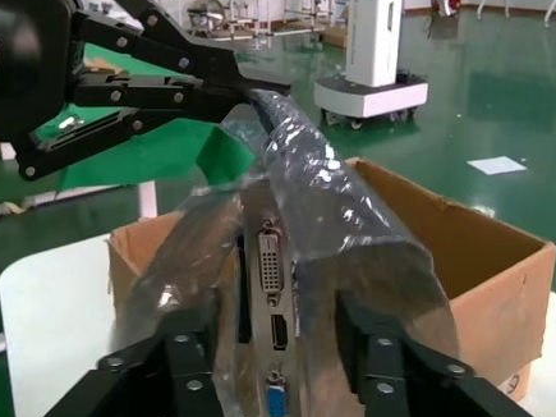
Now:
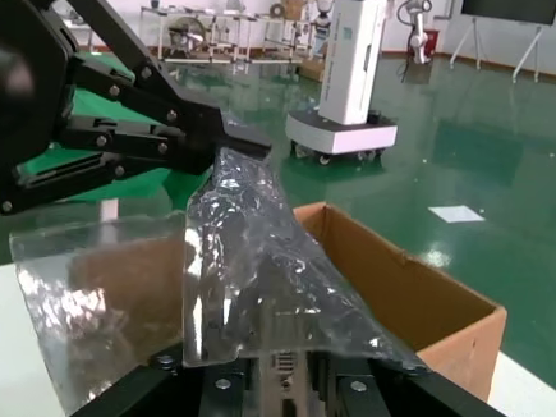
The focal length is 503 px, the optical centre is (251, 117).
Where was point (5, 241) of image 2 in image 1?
[52, 232]
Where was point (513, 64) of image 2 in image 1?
[544, 8]
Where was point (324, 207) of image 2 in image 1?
[357, 162]
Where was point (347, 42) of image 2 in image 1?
[368, 3]
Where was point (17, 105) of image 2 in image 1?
[26, 65]
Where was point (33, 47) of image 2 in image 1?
[35, 5]
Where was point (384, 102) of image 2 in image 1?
[412, 61]
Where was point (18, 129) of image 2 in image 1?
[30, 91]
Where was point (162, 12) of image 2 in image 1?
out of view
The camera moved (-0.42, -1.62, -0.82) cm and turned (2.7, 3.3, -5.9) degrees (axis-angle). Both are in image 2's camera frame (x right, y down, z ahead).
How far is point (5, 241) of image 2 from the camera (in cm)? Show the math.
In image 1: (52, 232)
Lens distortion: small
Corrected for the turn = (52, 232) rotated by (-2.7, -3.3, 5.9) degrees = (3, 237)
Disparity in y = 237 − 241 = -4 px, too small to triangulate
Depth by eye ≈ 208.9 cm
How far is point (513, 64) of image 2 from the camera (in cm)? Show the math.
In image 1: (544, 8)
Lens distortion: small
Corrected for the turn = (544, 8) rotated by (-2.7, -3.3, 5.9) degrees = (512, 63)
Disparity in x = 512 − 513 = -1 px, too small to triangulate
Depth by eye ≈ 670.2 cm
